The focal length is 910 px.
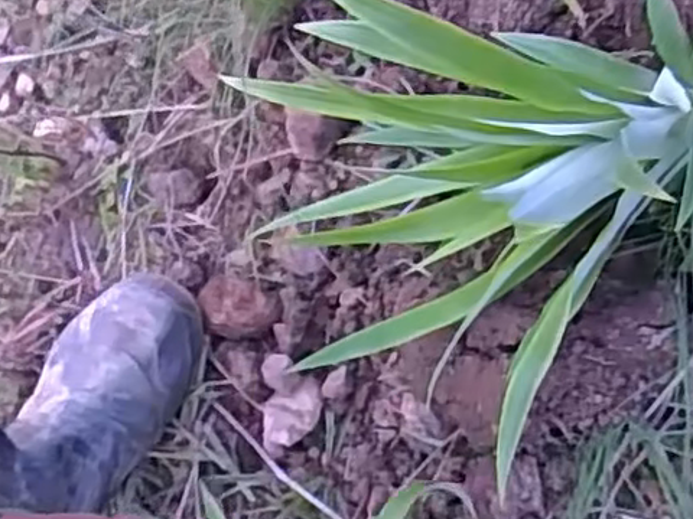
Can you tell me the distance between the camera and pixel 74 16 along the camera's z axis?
906mm

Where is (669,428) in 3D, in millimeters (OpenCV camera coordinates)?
(200, 105, 560)

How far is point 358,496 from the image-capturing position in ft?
2.231

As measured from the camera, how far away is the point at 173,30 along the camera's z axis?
2.697 ft

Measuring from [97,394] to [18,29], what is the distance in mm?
424

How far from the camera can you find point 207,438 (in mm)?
712

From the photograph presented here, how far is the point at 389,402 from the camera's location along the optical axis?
27.08 inches

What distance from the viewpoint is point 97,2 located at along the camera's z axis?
897mm

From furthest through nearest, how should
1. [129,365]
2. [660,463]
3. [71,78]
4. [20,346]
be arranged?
[71,78]
[20,346]
[129,365]
[660,463]

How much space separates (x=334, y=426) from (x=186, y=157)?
0.269m

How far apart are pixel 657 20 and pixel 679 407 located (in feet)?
0.830

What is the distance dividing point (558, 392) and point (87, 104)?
1.763 feet

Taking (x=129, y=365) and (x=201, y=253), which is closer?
(x=129, y=365)

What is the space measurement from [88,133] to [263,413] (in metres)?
0.326

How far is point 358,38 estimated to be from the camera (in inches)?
22.29

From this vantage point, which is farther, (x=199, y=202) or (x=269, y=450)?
(x=199, y=202)

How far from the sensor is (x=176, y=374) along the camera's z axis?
0.706 metres

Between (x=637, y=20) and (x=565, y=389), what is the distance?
0.972 ft

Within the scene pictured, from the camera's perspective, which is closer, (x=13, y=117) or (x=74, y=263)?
(x=74, y=263)

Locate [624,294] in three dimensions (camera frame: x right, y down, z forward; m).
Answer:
(0.178, 0.023, 0.579)

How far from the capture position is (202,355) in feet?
2.361

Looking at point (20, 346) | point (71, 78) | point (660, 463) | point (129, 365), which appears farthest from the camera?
point (71, 78)

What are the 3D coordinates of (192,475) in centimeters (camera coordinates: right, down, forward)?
(-11.6, 16.4, 70.3)
